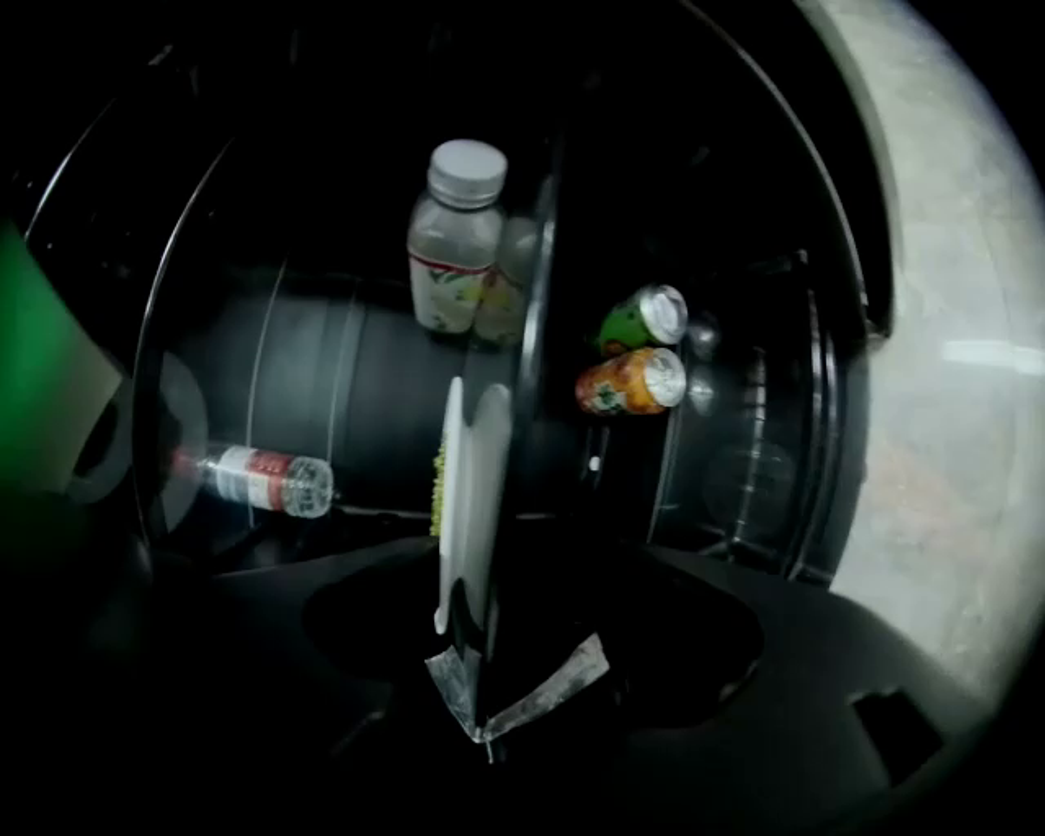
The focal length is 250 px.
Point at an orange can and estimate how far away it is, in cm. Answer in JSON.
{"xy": [629, 381], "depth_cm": 20.8}
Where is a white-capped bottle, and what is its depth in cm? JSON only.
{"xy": [458, 245], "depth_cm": 13.3}
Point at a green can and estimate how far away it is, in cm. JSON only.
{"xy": [642, 319], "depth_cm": 20.0}
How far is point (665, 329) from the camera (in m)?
0.200
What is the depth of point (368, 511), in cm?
26.0
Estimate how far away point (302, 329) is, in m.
0.224
